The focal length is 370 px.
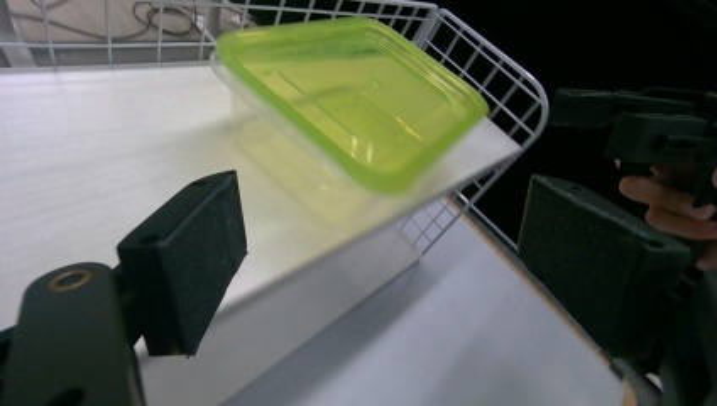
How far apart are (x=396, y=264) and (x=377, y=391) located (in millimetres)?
145

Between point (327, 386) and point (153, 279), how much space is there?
1.001 feet

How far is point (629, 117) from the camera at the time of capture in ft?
0.628

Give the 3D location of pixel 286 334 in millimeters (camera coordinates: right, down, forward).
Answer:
(-67, 122, 342)

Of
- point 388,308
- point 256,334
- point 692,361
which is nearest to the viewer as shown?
point 692,361

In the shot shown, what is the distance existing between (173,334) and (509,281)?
522 mm

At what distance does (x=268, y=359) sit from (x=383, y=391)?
0.115m

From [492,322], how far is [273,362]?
0.282 m

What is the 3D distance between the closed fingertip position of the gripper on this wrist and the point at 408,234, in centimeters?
40.1

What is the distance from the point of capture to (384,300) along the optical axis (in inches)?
16.46

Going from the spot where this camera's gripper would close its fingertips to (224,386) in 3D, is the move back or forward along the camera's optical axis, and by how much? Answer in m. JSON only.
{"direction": "forward", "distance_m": 0.187}

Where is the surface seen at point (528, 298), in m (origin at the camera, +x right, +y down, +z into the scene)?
(0.239, 0.134, 0.515)

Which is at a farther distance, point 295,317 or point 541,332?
point 541,332

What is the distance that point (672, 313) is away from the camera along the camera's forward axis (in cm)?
6.6

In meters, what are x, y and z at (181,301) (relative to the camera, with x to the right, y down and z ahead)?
(-0.035, 0.020, 0.073)

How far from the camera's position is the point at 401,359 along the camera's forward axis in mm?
380

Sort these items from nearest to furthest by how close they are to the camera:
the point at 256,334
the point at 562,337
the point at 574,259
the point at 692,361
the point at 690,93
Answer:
the point at 692,361
the point at 574,259
the point at 690,93
the point at 256,334
the point at 562,337

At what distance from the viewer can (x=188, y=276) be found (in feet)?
0.249

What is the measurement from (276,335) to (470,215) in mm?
371

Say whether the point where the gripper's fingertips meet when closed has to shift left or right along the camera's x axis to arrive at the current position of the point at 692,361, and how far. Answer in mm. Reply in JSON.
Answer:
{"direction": "right", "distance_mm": 51}

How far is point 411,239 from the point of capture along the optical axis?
497mm

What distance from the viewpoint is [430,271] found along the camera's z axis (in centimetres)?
47.5

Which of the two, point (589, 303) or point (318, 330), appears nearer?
point (589, 303)

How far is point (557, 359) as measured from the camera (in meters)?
0.464

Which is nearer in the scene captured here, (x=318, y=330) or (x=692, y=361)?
(x=692, y=361)

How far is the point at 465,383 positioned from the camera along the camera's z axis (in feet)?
1.285

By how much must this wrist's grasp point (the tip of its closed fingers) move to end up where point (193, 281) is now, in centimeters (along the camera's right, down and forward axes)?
(-4.0, 2.1, -3.0)
